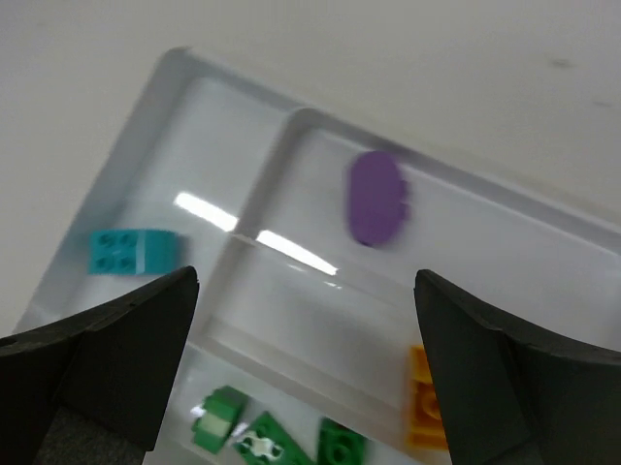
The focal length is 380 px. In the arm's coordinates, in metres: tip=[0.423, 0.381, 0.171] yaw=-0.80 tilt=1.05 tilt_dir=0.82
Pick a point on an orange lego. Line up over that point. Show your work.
Orange lego: at (423, 421)
Where the gripper would land: (329, 288)
Error right in the picture ~ 0.058 m
Error up in the picture ~ -0.080 m
Picture right, in the arm's axes = (cos(yaw), sin(yaw)) = (cos(-0.80), sin(-0.80)) = (0.697, -0.717)
Picture up, in the arm's axes = (-sin(yaw), cos(yaw)) = (0.717, 0.697)
Move = error right * picture right + error up * picture up = 0.058 * (0.697, -0.717) + (-0.080) * (0.717, 0.697) = (-0.017, -0.097) m
New position = tip + move = (0.423, 0.381) + (-0.017, -0.097) = (0.406, 0.284) m
Length of the move = sqrt((-0.017)**2 + (-0.097)**2) = 0.098 m
Already lined up (within 0.02 m)? 0.098 >= 0.02, so no
